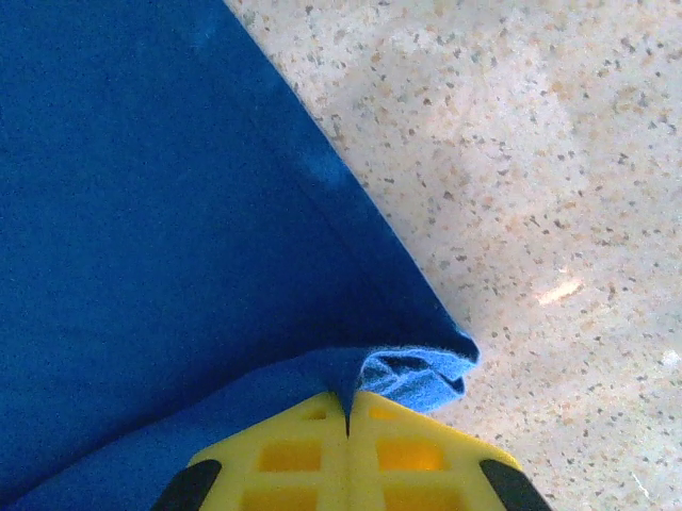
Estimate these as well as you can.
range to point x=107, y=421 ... 19 centimeters
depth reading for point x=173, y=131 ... 14 centimeters
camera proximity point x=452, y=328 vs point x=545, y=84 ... Point x=545, y=84
